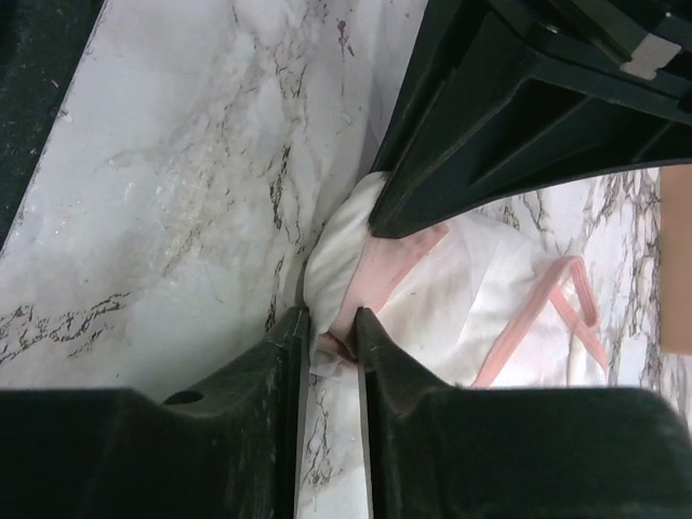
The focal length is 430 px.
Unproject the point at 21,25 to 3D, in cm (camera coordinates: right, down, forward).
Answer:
(-8.9, -6.4, 11.3)

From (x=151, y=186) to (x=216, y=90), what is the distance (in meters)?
0.040

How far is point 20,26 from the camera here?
113 millimetres

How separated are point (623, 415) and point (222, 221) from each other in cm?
12.8

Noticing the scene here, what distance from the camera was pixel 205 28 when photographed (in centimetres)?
13.9

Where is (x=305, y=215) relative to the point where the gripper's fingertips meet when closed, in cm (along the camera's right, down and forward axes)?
(-1.0, -3.7, 0.9)

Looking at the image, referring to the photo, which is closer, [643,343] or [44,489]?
[44,489]

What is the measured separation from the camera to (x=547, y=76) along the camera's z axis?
89mm

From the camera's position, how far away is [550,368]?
22.9 cm

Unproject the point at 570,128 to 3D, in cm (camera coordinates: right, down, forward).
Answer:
(6.2, -3.8, 11.8)

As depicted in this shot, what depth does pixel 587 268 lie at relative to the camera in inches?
10.65

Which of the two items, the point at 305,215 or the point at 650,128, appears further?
the point at 305,215

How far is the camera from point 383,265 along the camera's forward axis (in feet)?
0.510

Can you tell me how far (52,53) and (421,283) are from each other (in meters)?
0.142

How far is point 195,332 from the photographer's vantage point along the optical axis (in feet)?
0.441

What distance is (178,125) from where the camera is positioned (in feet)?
0.438

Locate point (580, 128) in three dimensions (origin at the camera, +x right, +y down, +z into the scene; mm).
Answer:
(66, -38, 119)

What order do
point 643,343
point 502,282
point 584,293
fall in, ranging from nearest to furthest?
point 502,282 < point 584,293 < point 643,343

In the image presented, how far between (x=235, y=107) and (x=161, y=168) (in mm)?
33

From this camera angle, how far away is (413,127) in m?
0.139

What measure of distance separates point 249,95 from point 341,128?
0.125 ft

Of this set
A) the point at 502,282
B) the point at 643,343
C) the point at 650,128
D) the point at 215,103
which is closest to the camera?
the point at 650,128

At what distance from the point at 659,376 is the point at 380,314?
29.1 cm

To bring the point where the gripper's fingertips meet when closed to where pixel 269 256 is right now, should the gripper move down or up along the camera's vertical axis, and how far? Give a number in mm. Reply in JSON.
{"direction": "up", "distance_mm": 22}

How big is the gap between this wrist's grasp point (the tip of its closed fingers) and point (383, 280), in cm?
2.3

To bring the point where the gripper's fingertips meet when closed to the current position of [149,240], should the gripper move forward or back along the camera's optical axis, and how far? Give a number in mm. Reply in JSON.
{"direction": "back", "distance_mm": 21}

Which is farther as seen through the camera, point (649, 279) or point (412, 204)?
point (649, 279)
